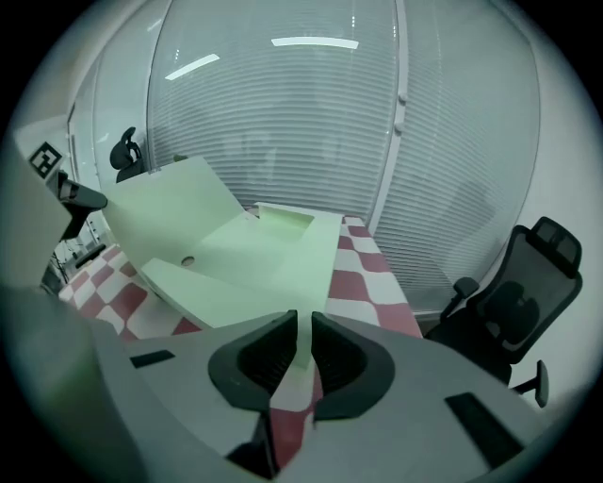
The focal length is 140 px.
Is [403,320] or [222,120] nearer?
[403,320]

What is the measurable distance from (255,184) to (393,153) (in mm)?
513

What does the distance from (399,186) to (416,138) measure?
188mm

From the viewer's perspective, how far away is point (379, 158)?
428mm

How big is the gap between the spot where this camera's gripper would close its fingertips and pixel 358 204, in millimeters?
513

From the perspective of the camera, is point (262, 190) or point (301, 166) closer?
point (301, 166)

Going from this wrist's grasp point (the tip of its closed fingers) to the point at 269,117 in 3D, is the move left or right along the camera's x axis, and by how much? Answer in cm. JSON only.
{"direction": "left", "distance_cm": 10.7}

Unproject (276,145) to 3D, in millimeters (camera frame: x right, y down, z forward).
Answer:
(-94, -339, 446)

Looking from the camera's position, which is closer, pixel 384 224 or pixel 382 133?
pixel 382 133

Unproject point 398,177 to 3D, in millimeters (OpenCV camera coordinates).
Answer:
(345, -230, 436)

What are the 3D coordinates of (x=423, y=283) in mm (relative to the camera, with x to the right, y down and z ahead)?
(714, 250, 678)

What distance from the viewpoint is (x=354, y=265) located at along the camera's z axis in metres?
0.28

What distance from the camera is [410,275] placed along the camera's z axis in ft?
2.16

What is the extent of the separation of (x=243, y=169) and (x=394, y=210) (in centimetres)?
61.4

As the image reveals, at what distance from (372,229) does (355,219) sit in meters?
0.11

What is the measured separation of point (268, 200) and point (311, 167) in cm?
20.9

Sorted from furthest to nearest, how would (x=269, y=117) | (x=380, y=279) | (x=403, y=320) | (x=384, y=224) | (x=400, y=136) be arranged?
(x=384, y=224), (x=269, y=117), (x=400, y=136), (x=380, y=279), (x=403, y=320)

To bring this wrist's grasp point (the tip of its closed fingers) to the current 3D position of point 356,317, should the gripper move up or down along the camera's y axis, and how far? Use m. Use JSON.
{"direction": "down", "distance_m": 0.053}

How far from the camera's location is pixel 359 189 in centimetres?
49.4

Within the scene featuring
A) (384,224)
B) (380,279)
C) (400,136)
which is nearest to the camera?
(380,279)

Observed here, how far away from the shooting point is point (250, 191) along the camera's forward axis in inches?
21.38

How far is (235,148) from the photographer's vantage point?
0.46 m

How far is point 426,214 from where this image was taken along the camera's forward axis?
48.6cm

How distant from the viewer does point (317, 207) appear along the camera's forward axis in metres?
0.55

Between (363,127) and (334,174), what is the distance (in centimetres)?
19.1

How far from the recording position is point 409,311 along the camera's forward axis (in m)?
0.18

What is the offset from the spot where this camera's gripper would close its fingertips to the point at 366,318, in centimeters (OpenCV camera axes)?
(9.7, 5.5, 6.9)
